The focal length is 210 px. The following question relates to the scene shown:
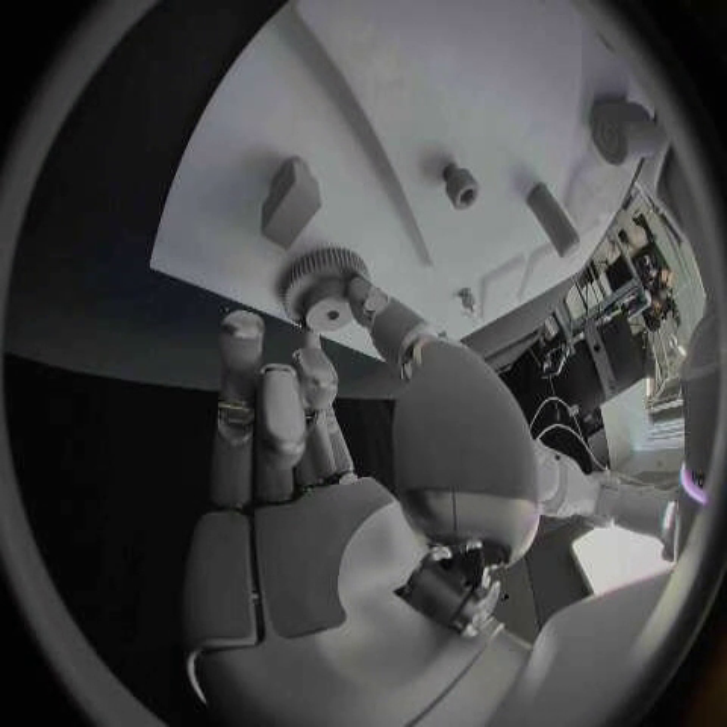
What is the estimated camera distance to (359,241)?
114 mm

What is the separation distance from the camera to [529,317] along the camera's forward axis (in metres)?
0.384

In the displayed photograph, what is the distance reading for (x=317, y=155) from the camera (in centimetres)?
6.6

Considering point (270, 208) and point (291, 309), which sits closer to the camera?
point (270, 208)

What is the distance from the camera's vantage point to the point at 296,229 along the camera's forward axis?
67 mm

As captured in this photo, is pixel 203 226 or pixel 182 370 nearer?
pixel 203 226

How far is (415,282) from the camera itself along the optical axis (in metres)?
0.165

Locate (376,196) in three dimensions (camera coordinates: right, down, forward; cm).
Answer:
(0.9, -6.7, 9.0)

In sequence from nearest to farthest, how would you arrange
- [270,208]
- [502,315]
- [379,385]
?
[270,208], [502,315], [379,385]

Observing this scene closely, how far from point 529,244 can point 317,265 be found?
0.633 ft

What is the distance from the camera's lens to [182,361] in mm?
162

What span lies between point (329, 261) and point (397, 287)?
0.244 ft

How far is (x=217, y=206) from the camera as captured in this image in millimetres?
68

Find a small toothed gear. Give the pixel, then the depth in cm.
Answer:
(320,287), 11.4 cm

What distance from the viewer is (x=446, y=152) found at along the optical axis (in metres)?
0.063

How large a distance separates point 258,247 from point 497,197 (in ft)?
0.443

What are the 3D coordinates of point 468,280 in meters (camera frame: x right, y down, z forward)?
(0.111, -0.066, 0.182)

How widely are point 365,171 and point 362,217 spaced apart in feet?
0.075
